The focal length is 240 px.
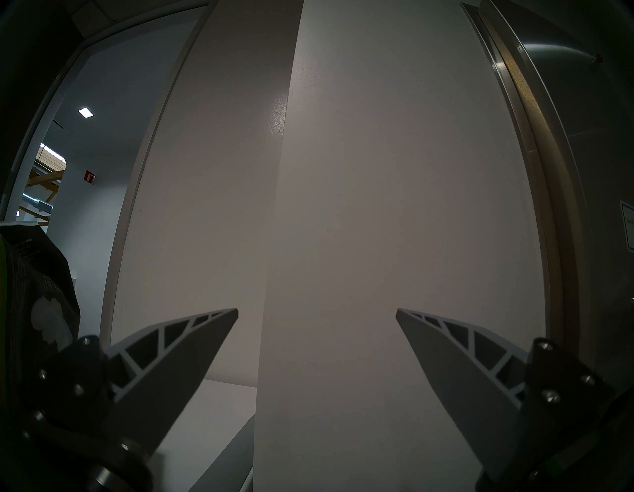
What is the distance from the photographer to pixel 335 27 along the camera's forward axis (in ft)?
1.001

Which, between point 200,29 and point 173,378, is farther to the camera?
point 200,29

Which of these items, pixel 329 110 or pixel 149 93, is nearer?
pixel 329 110

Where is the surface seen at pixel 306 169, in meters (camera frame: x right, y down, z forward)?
(-0.010, -0.082, 0.250)

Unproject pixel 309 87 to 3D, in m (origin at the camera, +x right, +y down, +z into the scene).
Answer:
(-0.008, -0.193, 0.276)

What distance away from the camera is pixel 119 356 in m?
0.060

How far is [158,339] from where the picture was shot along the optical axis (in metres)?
0.075

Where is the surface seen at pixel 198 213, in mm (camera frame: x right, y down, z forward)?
(-275, -78, 544)

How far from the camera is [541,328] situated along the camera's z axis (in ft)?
0.660

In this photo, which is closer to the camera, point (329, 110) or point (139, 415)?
point (139, 415)

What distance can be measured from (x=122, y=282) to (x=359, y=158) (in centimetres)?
59.3

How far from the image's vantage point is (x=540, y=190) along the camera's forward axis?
229 mm

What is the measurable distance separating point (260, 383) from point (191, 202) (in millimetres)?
486

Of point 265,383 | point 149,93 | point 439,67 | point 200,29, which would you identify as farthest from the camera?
point 149,93

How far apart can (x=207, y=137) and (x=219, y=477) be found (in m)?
0.682

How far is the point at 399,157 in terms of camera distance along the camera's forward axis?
0.816ft

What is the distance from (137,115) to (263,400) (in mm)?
3098

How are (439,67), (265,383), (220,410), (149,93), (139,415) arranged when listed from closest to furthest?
(139,415), (265,383), (439,67), (220,410), (149,93)

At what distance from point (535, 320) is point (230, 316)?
0.912ft

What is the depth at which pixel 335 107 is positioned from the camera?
26.7 centimetres

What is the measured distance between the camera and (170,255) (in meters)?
0.519

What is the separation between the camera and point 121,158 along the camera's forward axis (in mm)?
2453

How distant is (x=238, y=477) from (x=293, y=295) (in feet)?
0.568
